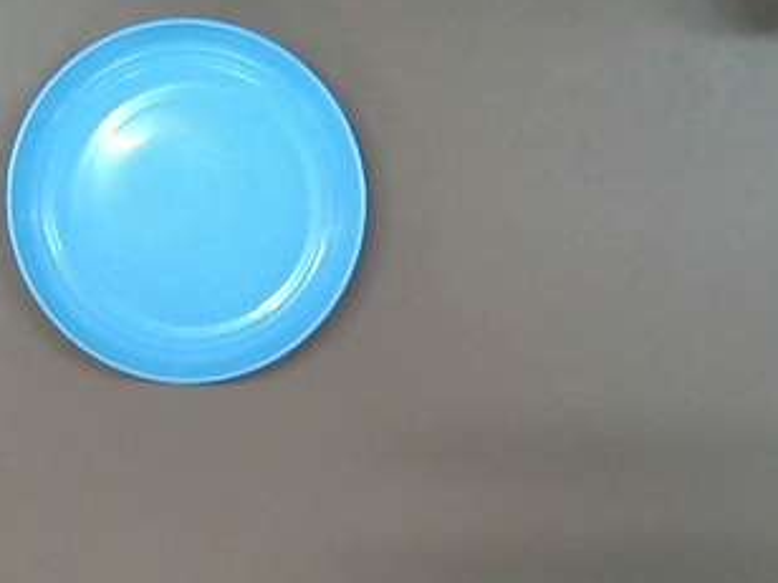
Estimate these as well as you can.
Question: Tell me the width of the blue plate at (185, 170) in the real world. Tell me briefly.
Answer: 20.1 cm wide.

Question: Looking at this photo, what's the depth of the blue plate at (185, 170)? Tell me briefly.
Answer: Depth: 55.9 cm.

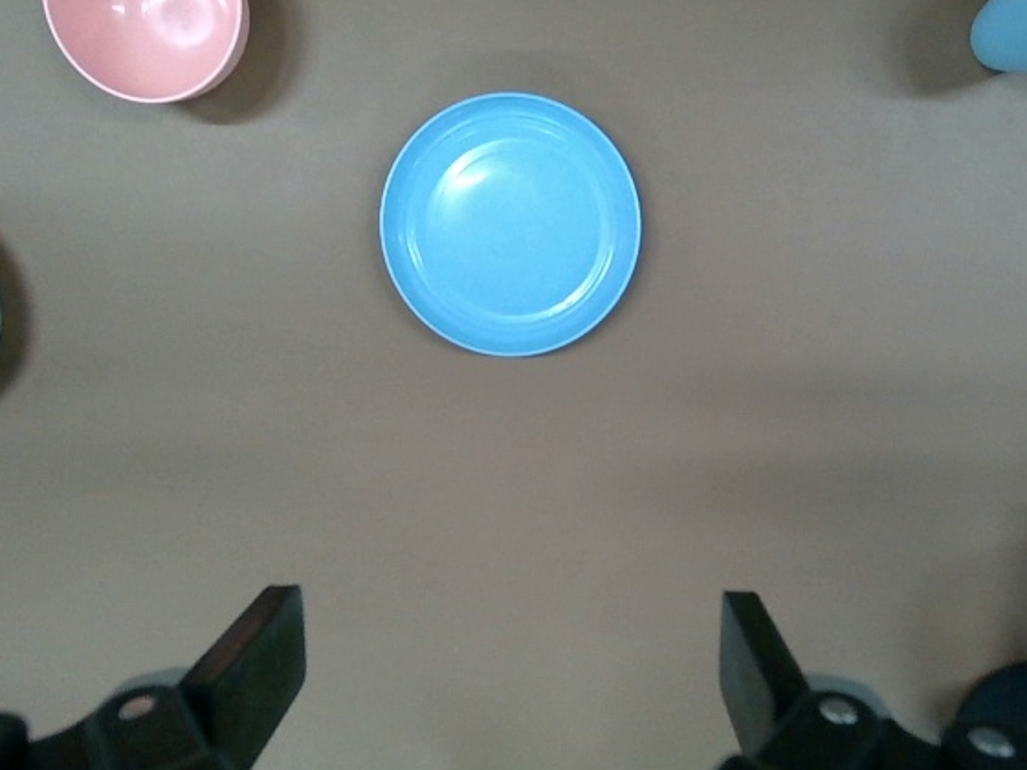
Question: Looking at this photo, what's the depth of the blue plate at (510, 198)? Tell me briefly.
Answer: Depth: 55.9 cm.

